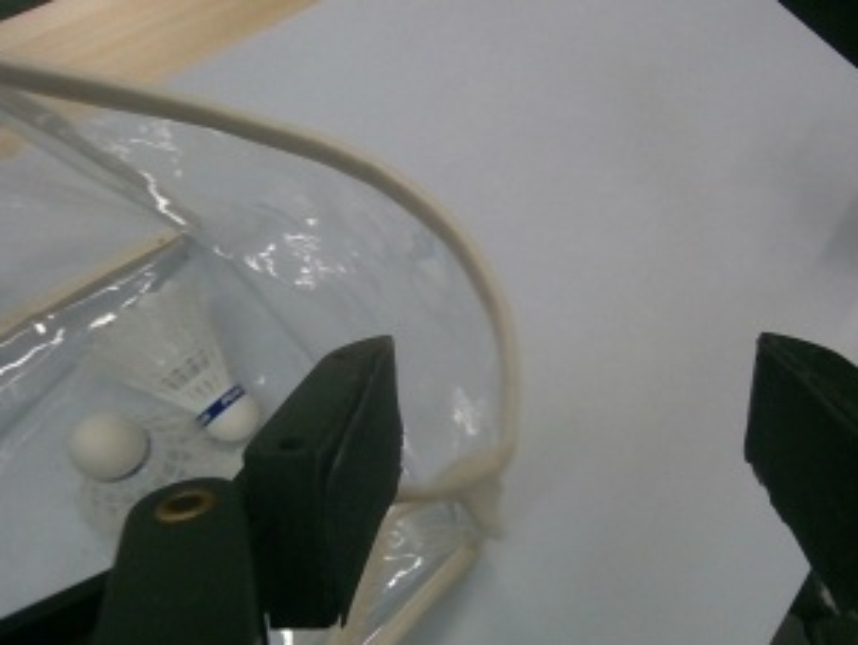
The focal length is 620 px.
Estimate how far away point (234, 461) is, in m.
0.307
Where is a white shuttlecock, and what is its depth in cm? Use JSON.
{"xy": [157, 348], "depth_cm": 31.2}
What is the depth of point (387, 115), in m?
0.412
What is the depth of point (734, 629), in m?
0.357
